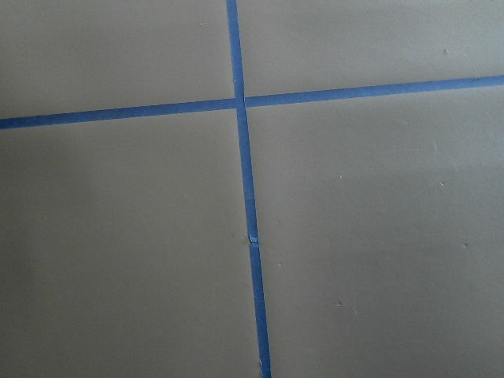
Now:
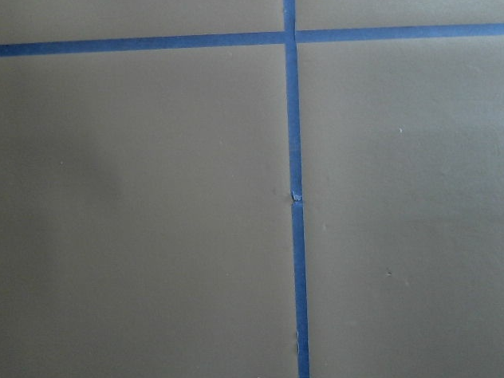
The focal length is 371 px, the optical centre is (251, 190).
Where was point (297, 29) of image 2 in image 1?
[246, 95]
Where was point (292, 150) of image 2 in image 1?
[247, 198]
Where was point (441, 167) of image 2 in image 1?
[378, 207]
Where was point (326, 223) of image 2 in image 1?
[281, 261]
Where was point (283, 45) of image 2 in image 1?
[234, 110]
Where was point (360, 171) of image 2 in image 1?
[307, 213]
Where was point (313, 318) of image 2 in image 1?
[274, 348]
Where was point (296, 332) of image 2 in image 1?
[259, 362]
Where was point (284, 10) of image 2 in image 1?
[234, 81]
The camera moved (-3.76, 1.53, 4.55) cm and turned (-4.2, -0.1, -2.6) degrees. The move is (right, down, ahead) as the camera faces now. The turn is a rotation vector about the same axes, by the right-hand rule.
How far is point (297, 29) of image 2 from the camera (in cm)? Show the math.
Match in image 1: (246, 95)
Lens distortion: small
Corrected for the turn = (246, 95) rotated by (4.2, 0.1, 2.6) degrees = (252, 65)
Disparity in x = 252 - 297 = -45 px
Pixels from centre = 252 - 251 = 1 px
Depth = (focal length · move right - pixels from centre · move ahead) / disparity = (371 · (-3.76) - 1 · 4.55) / (-45) = (-1394.96 - 4.55) / (-45) = -1399.51 / (-45) = 31.1 cm
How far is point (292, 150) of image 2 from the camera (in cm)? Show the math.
Match in image 1: (247, 198)
Lens distortion: small
Corrected for the turn = (247, 198) rotated by (4.2, 0.1, 2.6) degrees = (248, 171)
Disparity in x = 248 - 292 = -44 px
Pixels from centre = 248 - 251 = -3 px
Depth = (focal length · move right - pixels from centre · move ahead) / disparity = (371 · (-3.76) - (-3) · 4.55) / (-44) = (-1394.96 - (-13.65)) / (-44) = -1381.31 / (-44) = 31.4 cm
